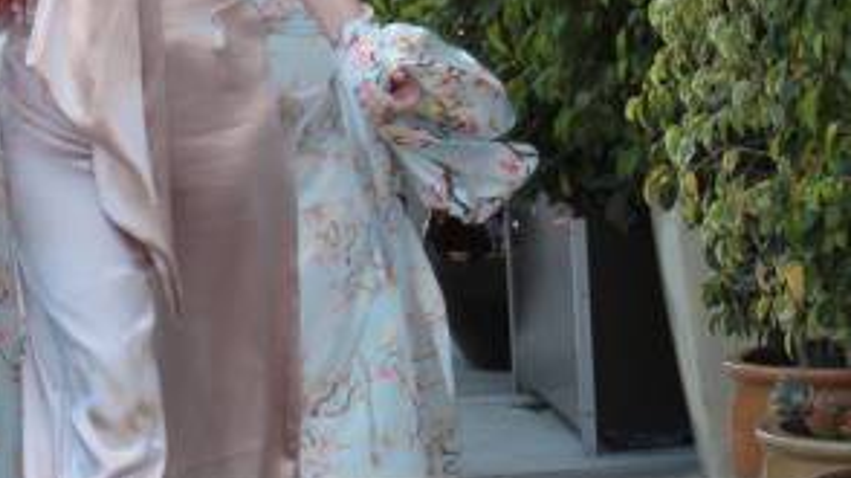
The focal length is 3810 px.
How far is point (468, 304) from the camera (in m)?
9.586
